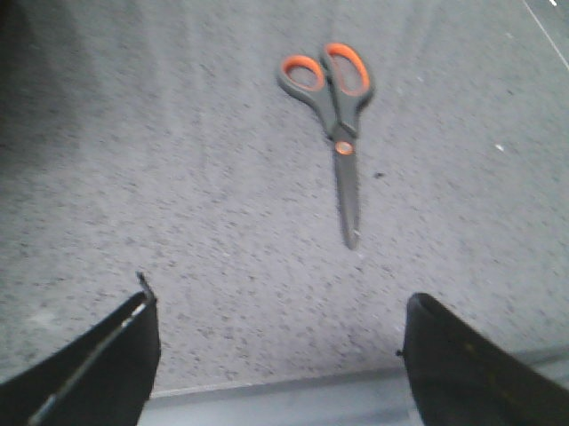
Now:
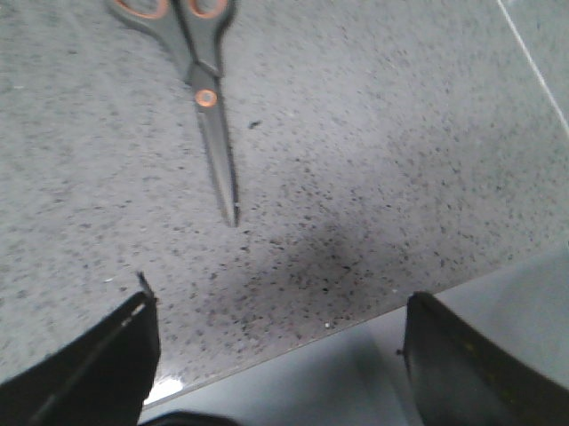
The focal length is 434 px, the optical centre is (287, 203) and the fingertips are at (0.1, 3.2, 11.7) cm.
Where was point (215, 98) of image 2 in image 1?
[351, 149]
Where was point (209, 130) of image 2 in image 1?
[342, 171]
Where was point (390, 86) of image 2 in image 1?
[502, 167]
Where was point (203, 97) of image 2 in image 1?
[342, 146]
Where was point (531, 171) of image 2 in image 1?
out of view
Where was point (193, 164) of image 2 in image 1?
[324, 195]
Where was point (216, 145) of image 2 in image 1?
[346, 183]
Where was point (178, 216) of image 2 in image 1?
[306, 232]
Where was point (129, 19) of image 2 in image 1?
[292, 89]
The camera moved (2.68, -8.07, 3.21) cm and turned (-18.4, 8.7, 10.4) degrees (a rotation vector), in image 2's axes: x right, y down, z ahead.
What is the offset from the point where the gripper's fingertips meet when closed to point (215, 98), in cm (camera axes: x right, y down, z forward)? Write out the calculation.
In image 1: (351, 149)
Lens distortion: small
Without the rotation = (351, 149) rotated by (18.4, -8.7, -10.4) degrees = (262, -8)
Shift in y = -8 - 98 = -106 px
Pixels from centre = -8 - 203 = -211 px
Depth = (focal length * move down - pixels from centre * move ahead) / shift = (434 * (-8.07) - (-211) * 3.21) / (-106) = (-3502.38 - (-677.31)) / (-106) = -2825.07 / (-106) = 26.7 cm
Right of the camera = (x - centre x) * depth / focal length = (215 - 287) * 26.7 / 434 = -4.4 cm
Down from the camera = (y - centre y) * depth / focal length = (98 - 203) * 26.7 / 434 = -6.5 cm
From the fingertips = (right, down, depth) - fingertips = (-4.4, -6.5, 26.7) - (0.1, 3.2, 11.7) = (-4.5, -9.7, 15.0) cm
Between the fingers? no
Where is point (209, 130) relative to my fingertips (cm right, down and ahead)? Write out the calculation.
In image 1: (342, 171)
Lens distortion: small
Without the rotation = (342, 171) rotated by (18.4, -8.7, -10.4) degrees = (257, 19)
Shift in y = 19 - 130 = -111 px
Pixels from centre = 19 - 203 = -184 px
Depth = (focal length * move down - pixels from centre * move ahead) / shift = (434 * (-8.07) - (-184) * 3.21) / (-111) = (-3502.38 - (-590.64)) / (-111) = -2911.74 / (-111) = 26.2 cm
Right of the camera = (x - centre x) * depth / focal length = (209 - 287) * 26.2 / 434 = -4.7 cm
Down from the camera = (y - centre y) * depth / focal length = (130 - 203) * 26.2 / 434 = -4.4 cm
From the fingertips = (right, down, depth) - fingertips = (-4.7, -4.4, 26.2) - (0.1, 3.2, 11.7) = (-4.8, -7.6, 14.5) cm
Between the fingers? no
